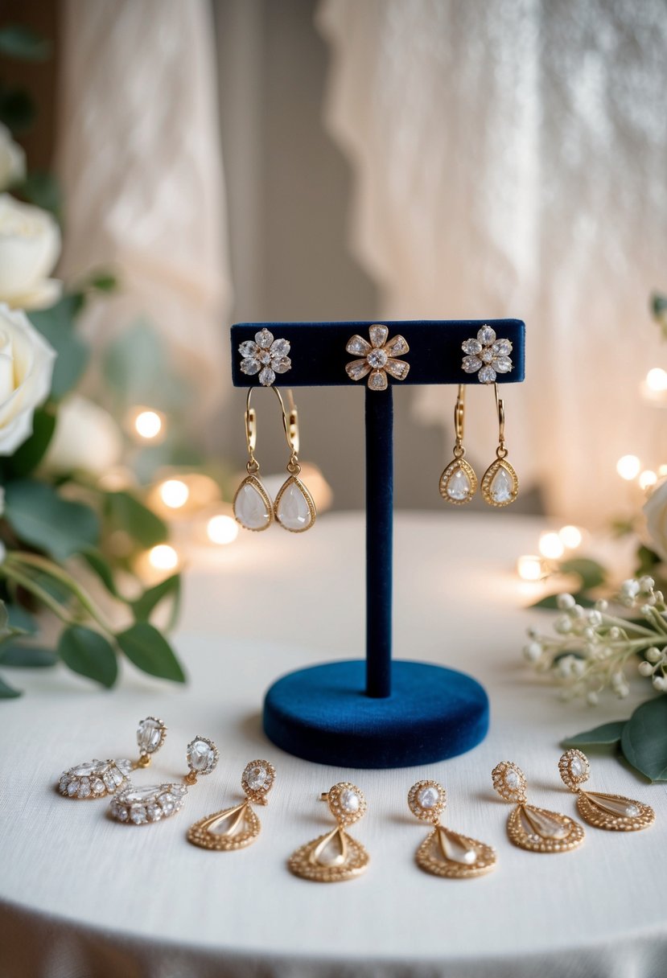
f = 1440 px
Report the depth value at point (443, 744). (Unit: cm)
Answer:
43.1
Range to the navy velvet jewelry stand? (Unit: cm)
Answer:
44.9
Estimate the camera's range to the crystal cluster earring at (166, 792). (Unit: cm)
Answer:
40.8
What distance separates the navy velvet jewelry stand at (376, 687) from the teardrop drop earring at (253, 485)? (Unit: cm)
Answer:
7.6
